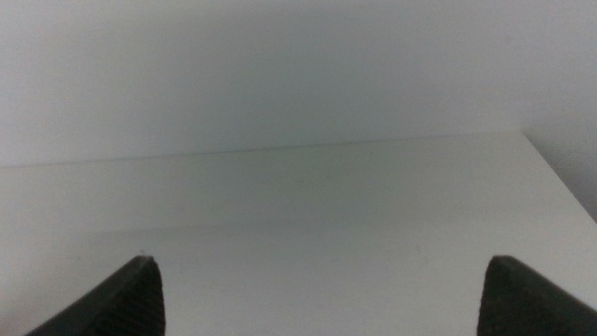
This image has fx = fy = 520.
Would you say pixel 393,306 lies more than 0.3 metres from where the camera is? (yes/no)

Yes

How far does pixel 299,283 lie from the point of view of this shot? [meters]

0.423 metres

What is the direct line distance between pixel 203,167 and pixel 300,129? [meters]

0.133 metres

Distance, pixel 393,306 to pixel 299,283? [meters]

0.077 metres

